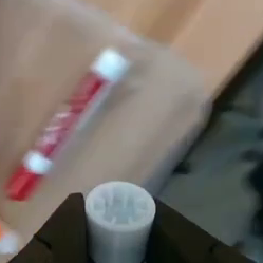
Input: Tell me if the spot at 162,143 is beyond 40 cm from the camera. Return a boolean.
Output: False
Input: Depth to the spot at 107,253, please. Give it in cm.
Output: Depth: 8.4 cm.
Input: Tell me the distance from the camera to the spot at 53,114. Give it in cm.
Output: Maybe 22.6 cm.
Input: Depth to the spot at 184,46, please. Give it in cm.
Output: Around 24.3 cm.
